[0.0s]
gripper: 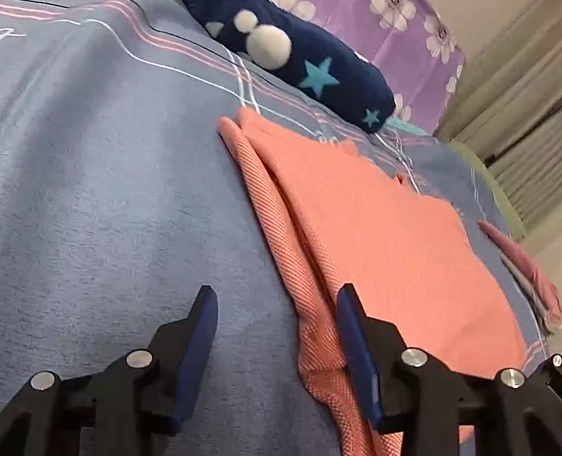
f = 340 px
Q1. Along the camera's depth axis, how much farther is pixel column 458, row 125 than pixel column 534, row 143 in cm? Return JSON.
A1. {"estimate_cm": 33.6}

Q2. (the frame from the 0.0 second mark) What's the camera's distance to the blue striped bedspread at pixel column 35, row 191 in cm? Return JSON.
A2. {"estimate_cm": 10.0}

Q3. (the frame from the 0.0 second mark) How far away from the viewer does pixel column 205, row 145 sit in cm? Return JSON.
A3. {"estimate_cm": 19.3}

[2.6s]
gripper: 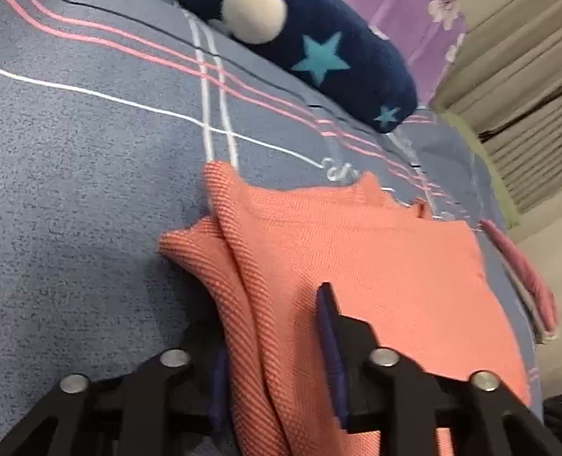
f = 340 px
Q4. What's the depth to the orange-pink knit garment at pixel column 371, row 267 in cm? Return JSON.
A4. {"estimate_cm": 17.7}

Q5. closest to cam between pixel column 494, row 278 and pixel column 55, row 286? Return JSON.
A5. {"estimate": "pixel column 55, row 286"}

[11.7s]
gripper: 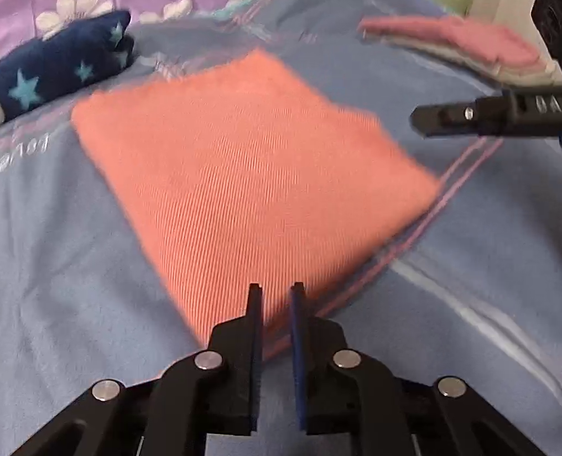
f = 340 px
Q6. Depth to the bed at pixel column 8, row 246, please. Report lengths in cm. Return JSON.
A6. {"estimate_cm": 19.0}

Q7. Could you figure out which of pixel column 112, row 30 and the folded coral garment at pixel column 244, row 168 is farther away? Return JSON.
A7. {"estimate": "pixel column 112, row 30"}

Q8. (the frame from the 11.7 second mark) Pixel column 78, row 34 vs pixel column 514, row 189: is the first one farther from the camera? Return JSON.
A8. {"estimate": true}

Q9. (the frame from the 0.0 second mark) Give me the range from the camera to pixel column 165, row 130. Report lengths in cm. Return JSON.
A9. {"estimate_cm": 17.5}

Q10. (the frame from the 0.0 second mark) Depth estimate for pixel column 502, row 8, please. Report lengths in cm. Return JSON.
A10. {"estimate_cm": 120.0}

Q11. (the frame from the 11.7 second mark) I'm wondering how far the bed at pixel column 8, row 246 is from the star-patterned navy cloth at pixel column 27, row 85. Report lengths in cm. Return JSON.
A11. {"estimate_cm": 26.2}

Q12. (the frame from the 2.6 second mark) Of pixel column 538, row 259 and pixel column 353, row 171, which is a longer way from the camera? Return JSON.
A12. {"estimate": "pixel column 538, row 259"}

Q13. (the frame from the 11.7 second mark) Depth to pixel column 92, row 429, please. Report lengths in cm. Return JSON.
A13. {"estimate_cm": 5.1}

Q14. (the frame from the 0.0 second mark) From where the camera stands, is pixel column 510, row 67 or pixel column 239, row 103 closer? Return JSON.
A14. {"estimate": "pixel column 239, row 103"}

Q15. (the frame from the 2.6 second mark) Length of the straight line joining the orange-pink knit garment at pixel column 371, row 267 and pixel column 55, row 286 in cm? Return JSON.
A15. {"estimate_cm": 14.9}

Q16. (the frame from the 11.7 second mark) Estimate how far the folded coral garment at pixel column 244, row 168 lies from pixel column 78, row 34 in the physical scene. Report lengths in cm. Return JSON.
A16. {"estimate_cm": 32.0}

